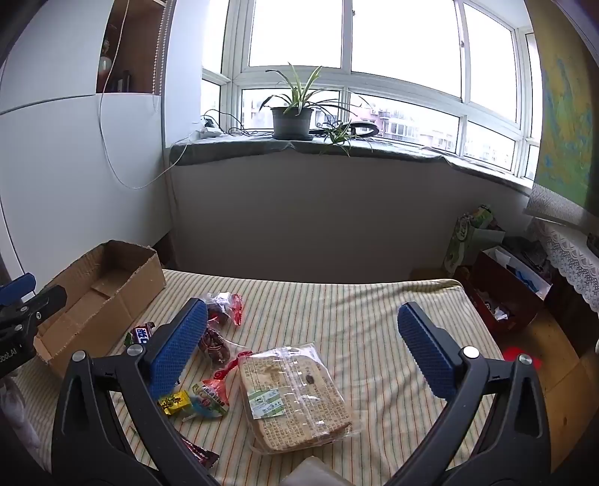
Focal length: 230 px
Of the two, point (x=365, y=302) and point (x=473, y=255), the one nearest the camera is point (x=365, y=302).
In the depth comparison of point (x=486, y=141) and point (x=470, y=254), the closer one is point (x=470, y=254).
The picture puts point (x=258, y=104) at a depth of 130.0 centimeters.
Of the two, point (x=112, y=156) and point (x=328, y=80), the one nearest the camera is point (x=112, y=156).
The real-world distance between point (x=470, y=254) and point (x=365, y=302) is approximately 63.8 centimeters.
